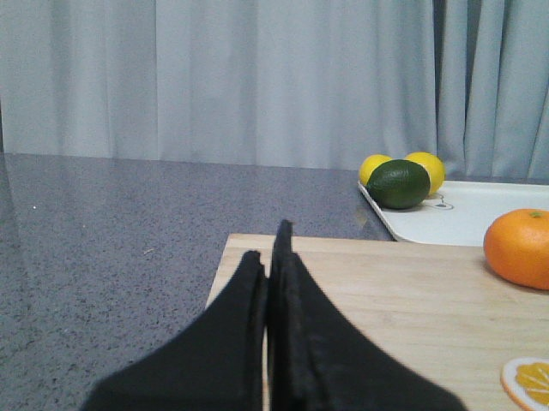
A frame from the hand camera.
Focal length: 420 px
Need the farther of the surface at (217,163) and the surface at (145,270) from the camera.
the surface at (217,163)
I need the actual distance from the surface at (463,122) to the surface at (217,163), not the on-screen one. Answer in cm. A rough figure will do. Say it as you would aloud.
forty-six centimetres
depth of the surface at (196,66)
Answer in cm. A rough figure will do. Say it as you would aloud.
seventy-four centimetres
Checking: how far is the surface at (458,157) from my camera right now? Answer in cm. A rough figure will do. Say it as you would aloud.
eighty centimetres
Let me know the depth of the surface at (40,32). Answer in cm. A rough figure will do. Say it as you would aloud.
seventy-three centimetres
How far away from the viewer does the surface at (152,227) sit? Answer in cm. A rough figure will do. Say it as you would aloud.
forty-eight centimetres
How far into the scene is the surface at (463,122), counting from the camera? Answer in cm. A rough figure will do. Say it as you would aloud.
seventy-eight centimetres
